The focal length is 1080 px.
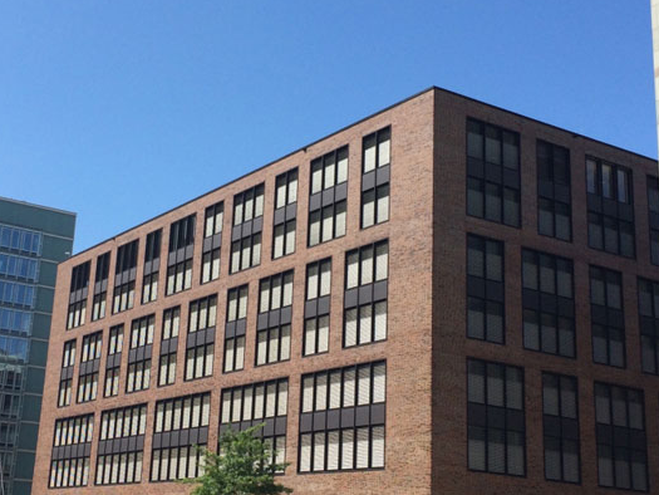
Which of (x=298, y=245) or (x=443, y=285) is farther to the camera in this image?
(x=298, y=245)

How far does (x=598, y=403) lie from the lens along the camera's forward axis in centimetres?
5581

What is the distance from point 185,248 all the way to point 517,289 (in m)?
25.3

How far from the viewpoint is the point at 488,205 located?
53.8 meters

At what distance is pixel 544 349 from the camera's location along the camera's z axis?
54356mm

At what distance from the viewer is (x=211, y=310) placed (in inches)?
2615

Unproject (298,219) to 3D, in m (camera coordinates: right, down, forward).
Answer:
(-1.76, -1.58, 60.17)

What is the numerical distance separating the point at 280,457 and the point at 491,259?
15.1 meters

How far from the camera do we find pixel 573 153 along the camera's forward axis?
58.1 meters

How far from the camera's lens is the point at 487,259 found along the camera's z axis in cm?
5312

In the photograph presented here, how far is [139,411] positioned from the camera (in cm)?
7140

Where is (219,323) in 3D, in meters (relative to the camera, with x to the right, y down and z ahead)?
(-6.66, 4.56, 65.13)

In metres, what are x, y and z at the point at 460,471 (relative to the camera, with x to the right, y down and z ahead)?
(5.68, 9.81, 48.82)

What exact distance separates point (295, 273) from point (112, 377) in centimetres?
2267

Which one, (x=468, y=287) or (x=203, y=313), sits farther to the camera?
(x=203, y=313)

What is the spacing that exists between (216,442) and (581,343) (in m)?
21.2

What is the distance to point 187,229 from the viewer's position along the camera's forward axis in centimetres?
7080

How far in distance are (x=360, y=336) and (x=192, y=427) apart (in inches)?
640

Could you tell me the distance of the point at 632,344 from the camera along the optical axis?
58.3 meters

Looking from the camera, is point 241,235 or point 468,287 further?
point 241,235

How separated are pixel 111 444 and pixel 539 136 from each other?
119ft
